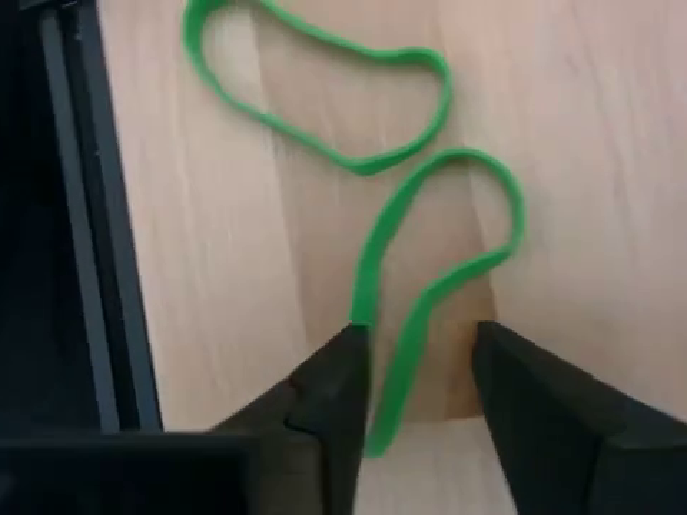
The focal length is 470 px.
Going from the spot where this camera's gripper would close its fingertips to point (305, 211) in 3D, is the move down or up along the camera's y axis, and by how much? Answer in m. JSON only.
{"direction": "up", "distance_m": 0.027}

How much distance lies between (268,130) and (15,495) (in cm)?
6.0

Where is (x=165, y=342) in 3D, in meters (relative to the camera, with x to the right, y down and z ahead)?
(-0.032, 0.015, 0.086)

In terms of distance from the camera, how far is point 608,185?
6.9cm

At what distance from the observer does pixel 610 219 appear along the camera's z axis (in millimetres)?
69

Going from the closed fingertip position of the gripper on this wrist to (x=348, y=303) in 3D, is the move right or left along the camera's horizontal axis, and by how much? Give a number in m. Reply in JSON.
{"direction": "left", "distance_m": 0.018}

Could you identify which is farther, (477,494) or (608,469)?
(477,494)

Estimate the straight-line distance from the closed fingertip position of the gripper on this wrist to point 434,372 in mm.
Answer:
31

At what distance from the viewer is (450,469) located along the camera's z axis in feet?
0.255

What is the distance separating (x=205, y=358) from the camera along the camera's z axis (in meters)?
0.084

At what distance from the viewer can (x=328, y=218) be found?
0.078m

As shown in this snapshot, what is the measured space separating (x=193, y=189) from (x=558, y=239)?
61 mm

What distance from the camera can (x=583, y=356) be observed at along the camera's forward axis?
71mm

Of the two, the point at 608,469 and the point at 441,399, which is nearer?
the point at 608,469

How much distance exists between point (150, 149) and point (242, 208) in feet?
0.065

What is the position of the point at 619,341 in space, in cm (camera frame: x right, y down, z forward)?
(4.4, 1.3, 7.0)

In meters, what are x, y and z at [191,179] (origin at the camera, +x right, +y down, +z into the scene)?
(-0.026, -0.013, 0.081)

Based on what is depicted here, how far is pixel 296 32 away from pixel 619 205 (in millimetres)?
59

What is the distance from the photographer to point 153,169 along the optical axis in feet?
0.272

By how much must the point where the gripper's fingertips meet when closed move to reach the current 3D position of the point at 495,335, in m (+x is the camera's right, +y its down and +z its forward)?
(0.006, -0.006, -0.035)

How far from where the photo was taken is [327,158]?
7.7 centimetres

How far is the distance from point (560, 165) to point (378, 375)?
4.5 centimetres

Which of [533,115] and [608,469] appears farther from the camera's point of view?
[533,115]

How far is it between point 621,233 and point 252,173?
6.0cm

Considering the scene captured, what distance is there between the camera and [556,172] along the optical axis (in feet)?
0.230
